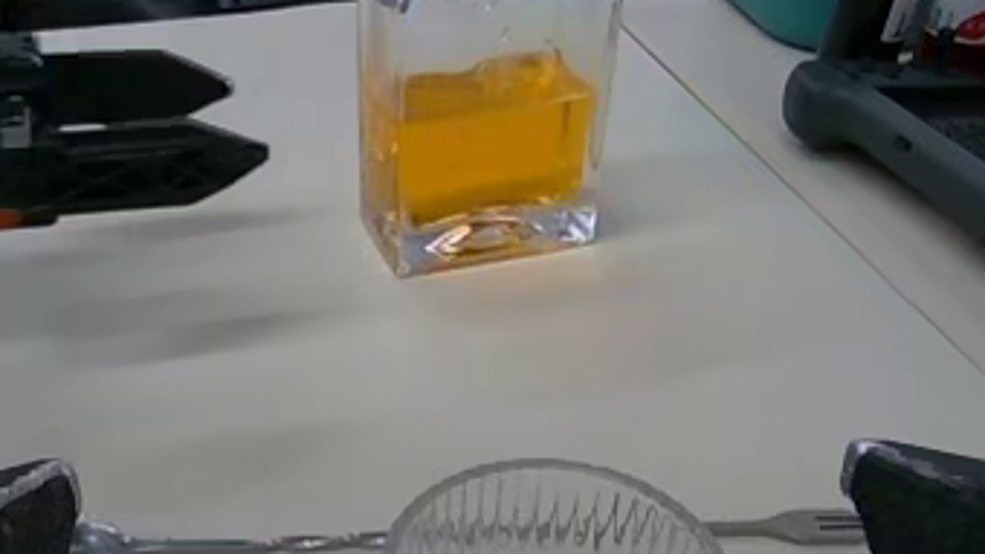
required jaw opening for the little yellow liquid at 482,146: 9 cm
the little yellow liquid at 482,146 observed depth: 44 cm
